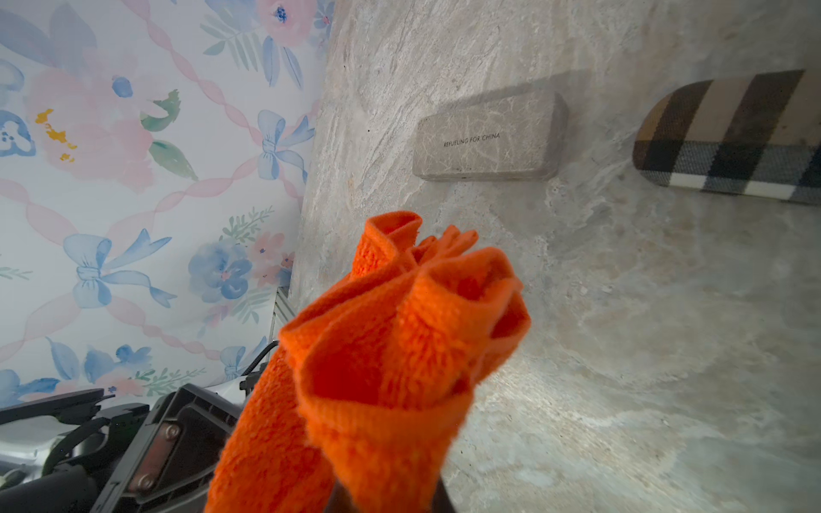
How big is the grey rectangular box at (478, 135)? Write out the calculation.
Actual span ≈ 16.0 cm
Edge pixels: (416, 137), (564, 134)
Apparent span = sqrt((564 - 416)^2 + (137 - 134)^2) = 148 px
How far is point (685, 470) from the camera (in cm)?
19.7
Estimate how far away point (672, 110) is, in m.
0.18
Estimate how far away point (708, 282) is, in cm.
19.1
